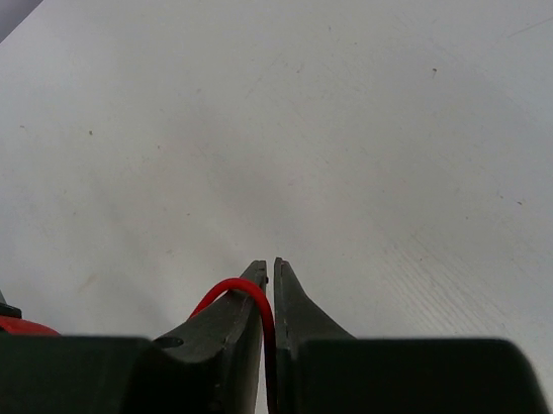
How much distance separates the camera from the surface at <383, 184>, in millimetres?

377

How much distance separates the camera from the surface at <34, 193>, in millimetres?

511

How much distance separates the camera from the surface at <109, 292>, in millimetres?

439

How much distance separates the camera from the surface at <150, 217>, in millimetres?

448

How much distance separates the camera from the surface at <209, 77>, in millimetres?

473

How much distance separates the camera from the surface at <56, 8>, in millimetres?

588

